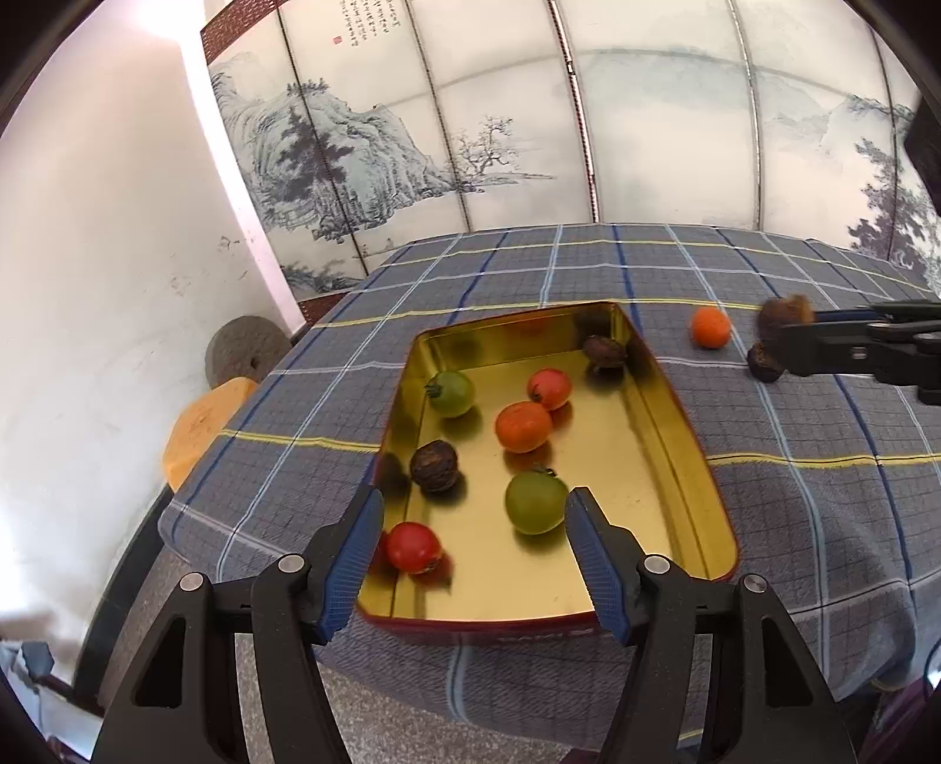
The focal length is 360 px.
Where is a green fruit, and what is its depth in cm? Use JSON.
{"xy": [534, 497], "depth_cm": 18.5}
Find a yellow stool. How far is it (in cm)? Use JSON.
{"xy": [207, 415], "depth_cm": 73.2}
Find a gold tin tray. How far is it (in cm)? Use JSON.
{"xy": [622, 439], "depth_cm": 23.3}
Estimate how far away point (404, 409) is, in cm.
25.4
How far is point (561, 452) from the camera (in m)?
0.238
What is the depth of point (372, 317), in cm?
48.3
